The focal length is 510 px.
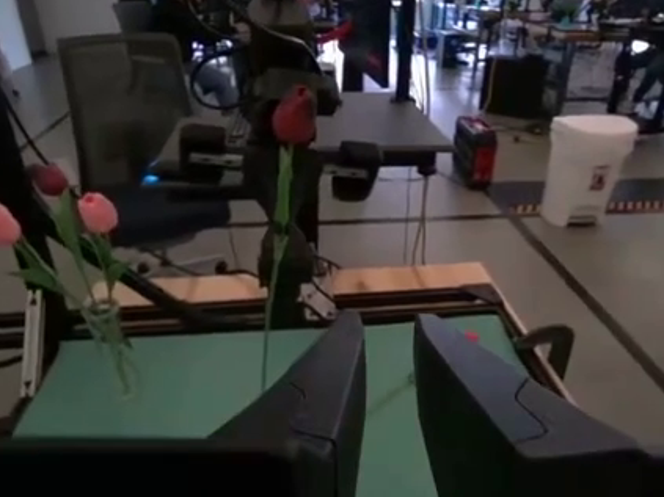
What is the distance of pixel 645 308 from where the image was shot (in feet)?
7.47

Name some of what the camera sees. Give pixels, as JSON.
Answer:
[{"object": "clear vase", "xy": [105, 339]}]

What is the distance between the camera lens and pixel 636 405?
1.80m

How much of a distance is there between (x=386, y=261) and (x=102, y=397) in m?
2.01

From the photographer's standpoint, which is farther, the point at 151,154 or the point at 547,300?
the point at 547,300

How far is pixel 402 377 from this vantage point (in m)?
0.74

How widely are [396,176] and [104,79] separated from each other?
210.6 cm

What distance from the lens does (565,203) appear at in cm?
289.7

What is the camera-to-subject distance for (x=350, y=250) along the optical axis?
2720 millimetres

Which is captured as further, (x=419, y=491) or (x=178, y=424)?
(x=178, y=424)

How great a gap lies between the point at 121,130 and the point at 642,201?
306.9 centimetres

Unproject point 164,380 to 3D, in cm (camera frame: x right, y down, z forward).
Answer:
(-24.1, 18.9, 73.6)

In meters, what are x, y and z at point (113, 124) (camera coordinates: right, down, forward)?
(-0.832, -0.474, 1.956)

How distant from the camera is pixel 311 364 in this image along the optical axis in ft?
0.26

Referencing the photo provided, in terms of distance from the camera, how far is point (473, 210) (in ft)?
10.17

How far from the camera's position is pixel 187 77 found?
204.8 centimetres

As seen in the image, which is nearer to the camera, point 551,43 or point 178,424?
point 178,424

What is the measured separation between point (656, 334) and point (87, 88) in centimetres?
249.2
